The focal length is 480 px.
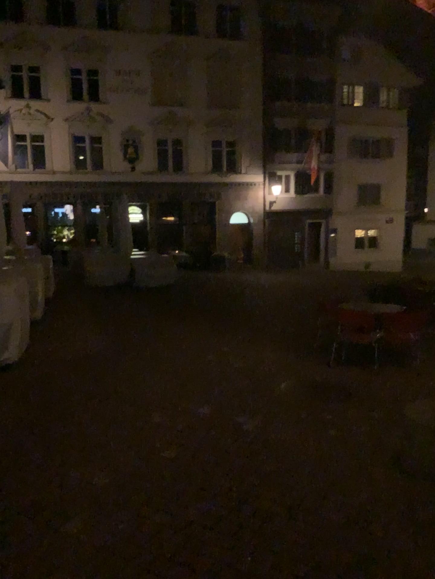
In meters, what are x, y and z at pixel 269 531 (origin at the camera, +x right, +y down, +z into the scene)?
(0.28, 1.31, 2.54)

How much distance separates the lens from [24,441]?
3465 mm

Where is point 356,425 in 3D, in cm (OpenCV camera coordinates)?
(117, 120, 407)

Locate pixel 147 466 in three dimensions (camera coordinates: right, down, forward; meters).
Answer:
(-0.46, 1.20, 3.18)

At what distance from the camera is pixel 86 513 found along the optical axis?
103 inches

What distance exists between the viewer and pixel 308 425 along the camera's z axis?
403 centimetres

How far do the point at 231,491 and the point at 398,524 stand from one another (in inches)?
37.7

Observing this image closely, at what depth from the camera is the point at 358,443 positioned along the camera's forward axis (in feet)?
12.2

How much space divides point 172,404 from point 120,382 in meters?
0.78

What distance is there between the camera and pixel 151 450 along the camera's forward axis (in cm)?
342

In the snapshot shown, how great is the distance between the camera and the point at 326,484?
3.07 metres

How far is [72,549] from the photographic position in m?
2.32

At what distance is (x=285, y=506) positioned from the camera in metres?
2.79

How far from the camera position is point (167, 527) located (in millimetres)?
2529
